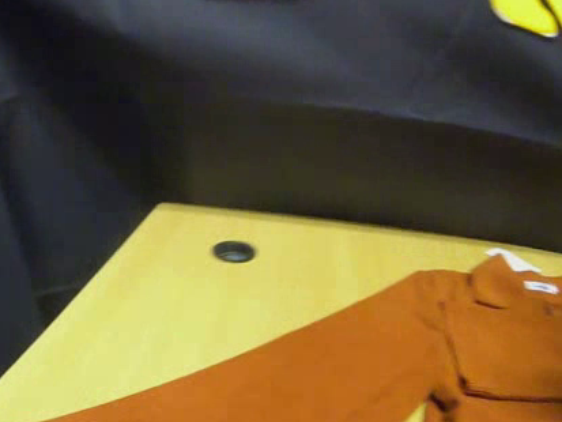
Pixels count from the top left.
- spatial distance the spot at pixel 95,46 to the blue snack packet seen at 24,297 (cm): Not in view
- Euclidean distance the spot at pixel 343,147 to the spot at pixel 65,407 (cm): 46
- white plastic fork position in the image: Not found
